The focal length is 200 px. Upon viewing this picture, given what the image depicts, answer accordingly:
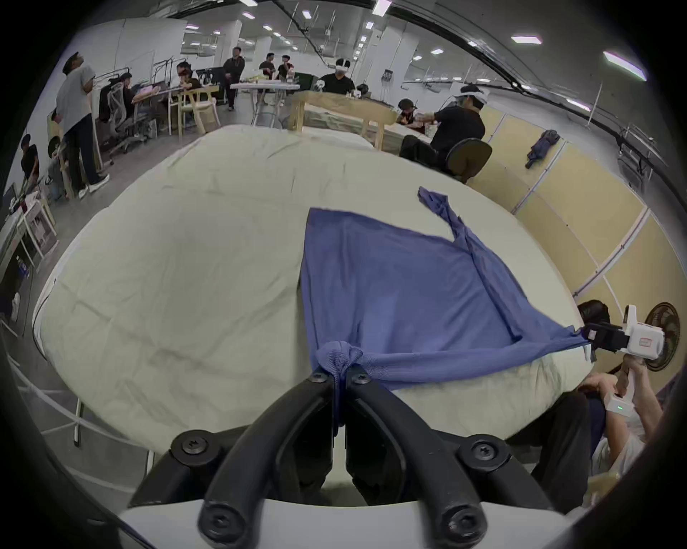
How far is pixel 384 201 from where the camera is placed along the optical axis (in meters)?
0.515

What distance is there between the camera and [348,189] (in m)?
0.508

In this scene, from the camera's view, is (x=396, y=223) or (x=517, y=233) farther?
(x=517, y=233)

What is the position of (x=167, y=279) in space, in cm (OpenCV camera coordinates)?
(-26.1, 0.6, 22.7)

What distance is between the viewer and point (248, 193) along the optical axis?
0.394 meters

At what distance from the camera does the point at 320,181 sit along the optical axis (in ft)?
1.641

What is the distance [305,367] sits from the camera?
8.74 inches

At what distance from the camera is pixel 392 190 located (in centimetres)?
58.1

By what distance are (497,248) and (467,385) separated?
21.24 inches

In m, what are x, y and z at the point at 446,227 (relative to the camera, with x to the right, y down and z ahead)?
(0.299, -0.140, 0.533)

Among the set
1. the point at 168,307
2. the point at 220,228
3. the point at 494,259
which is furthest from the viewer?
the point at 494,259

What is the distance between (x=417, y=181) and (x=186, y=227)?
2.551 ft

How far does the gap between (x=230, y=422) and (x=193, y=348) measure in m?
0.097

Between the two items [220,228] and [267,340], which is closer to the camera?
[267,340]

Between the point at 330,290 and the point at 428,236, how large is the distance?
0.297 metres

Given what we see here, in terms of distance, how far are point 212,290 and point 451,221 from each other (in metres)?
0.625

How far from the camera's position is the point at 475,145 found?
1.106 m

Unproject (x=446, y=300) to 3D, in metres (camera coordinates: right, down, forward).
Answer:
(0.189, 0.047, 0.346)

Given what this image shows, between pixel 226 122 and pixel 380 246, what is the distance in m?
3.707

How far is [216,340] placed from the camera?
0.208 metres

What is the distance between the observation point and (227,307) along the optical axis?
0.237 metres

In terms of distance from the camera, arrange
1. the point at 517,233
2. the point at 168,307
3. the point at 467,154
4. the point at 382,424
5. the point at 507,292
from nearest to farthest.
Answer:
the point at 382,424
the point at 168,307
the point at 507,292
the point at 517,233
the point at 467,154

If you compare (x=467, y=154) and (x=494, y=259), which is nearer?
(x=494, y=259)
